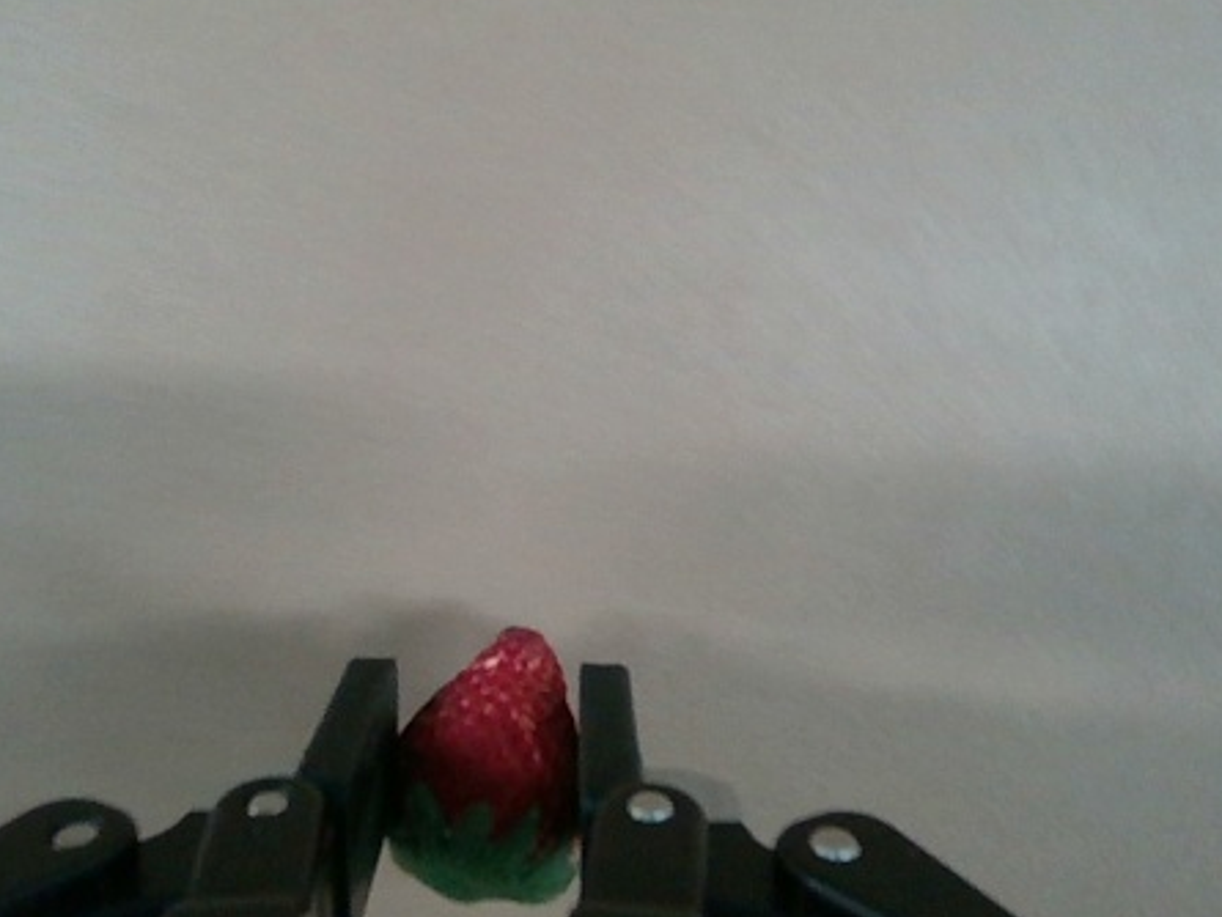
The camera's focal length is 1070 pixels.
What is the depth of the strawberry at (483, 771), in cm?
14.3
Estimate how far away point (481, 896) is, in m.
0.143
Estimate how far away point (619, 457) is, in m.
0.202
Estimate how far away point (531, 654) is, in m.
0.155
